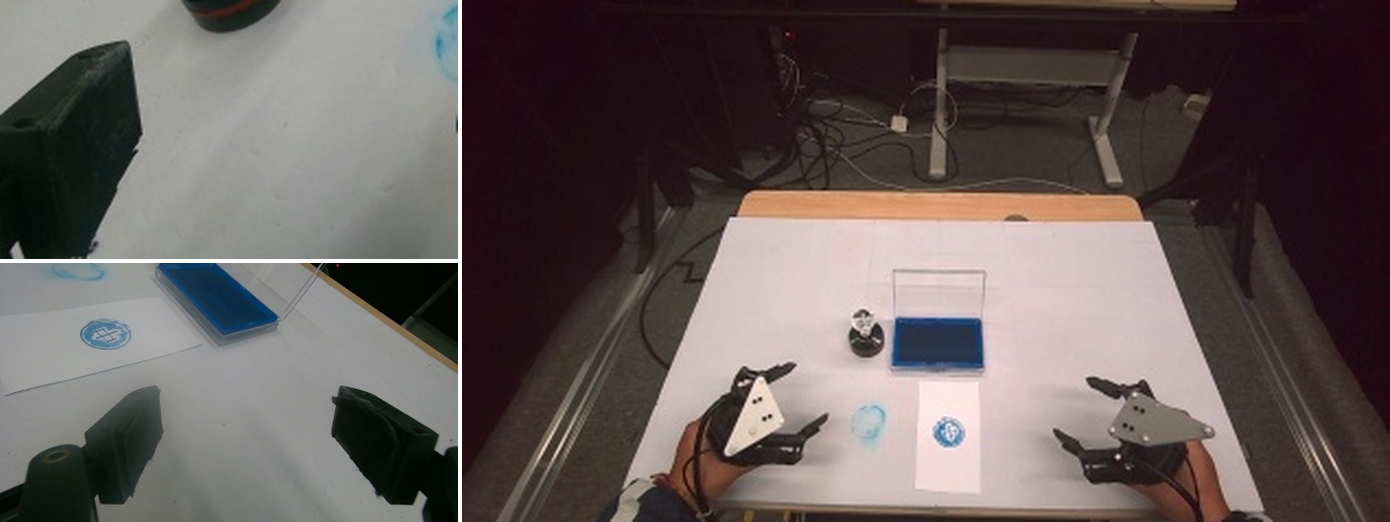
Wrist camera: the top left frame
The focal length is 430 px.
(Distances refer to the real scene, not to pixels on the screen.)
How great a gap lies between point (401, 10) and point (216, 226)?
0.112 metres

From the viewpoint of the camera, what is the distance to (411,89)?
0.147 meters

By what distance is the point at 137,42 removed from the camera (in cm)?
23.1

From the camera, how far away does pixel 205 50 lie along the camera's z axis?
8.07 inches

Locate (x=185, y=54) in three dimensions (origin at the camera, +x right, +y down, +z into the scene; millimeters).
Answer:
(-21, -37, 209)

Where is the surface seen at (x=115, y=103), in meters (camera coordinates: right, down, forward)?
(-0.024, -0.006, 0.096)

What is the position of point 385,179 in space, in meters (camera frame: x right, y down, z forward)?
(0.051, 0.016, 0.135)

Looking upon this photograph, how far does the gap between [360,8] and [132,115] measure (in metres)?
0.117

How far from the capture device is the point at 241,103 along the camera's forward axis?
17.7 cm

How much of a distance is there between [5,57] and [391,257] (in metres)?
0.260

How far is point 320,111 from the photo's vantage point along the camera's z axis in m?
0.159

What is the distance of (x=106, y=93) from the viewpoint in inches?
3.60

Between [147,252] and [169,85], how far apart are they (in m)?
0.076

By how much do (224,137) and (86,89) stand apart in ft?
0.301

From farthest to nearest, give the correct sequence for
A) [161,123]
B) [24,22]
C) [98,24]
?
[24,22], [98,24], [161,123]

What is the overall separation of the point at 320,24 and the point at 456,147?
0.080 metres

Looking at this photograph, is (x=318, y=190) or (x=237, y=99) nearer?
(x=318, y=190)

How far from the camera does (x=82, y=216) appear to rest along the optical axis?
0.268ft

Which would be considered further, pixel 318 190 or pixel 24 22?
pixel 24 22

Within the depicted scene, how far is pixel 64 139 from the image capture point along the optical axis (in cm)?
7.5

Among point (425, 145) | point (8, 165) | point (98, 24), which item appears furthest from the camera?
point (98, 24)

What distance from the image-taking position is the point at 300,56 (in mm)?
177
